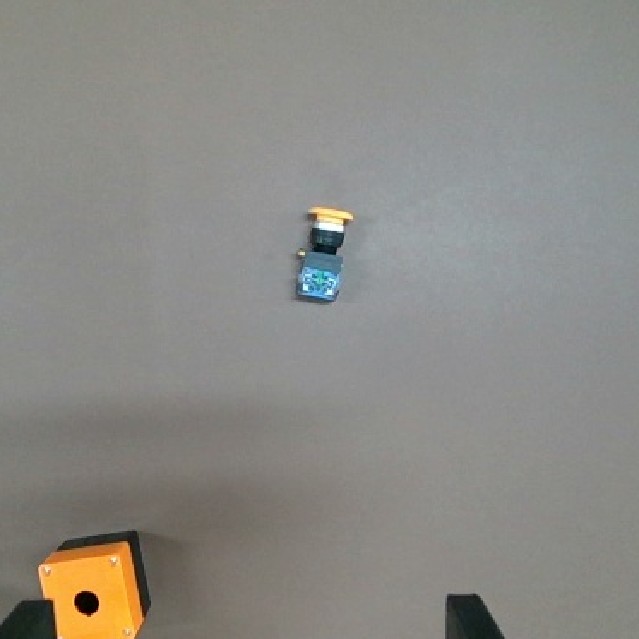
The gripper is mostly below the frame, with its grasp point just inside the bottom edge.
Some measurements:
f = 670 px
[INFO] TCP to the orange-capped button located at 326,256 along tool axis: 41.6 cm
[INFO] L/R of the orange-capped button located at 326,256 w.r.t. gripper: Right
